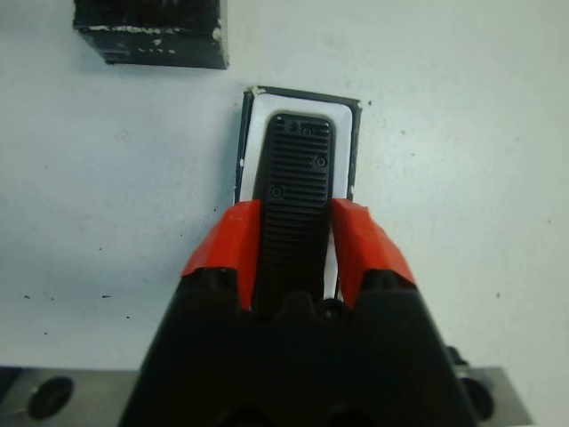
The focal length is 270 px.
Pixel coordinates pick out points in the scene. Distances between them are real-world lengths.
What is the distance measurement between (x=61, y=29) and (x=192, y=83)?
0.06 meters

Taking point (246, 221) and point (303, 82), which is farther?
point (303, 82)

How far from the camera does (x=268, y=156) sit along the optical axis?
0.11 meters

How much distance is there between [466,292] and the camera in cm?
14.8

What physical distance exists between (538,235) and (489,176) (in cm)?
4.7

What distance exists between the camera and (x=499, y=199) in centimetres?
14.5

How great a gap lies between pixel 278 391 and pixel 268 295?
0.07 meters

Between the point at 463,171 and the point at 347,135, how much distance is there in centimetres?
7.5

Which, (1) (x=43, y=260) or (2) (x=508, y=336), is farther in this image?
(2) (x=508, y=336)

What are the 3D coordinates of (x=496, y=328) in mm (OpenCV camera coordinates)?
(118, 57, 152)

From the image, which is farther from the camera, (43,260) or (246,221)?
(43,260)

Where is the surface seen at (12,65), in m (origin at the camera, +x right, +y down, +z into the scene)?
(-0.130, -0.076, 0.115)

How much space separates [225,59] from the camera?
0.386ft

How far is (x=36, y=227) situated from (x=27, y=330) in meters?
0.05

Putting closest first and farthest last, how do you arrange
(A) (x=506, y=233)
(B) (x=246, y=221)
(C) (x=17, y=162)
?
(B) (x=246, y=221), (C) (x=17, y=162), (A) (x=506, y=233)

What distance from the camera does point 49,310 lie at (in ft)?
0.41

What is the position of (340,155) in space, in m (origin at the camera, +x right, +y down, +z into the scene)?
(0.020, -0.032, 0.113)

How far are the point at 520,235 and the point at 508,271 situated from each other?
0.02m

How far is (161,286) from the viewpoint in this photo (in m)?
0.13

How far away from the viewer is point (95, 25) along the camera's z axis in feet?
0.31

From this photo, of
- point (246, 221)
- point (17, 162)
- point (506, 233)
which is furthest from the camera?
point (506, 233)

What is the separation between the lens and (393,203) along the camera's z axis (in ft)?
0.46

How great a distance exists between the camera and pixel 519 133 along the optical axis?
14.3 cm
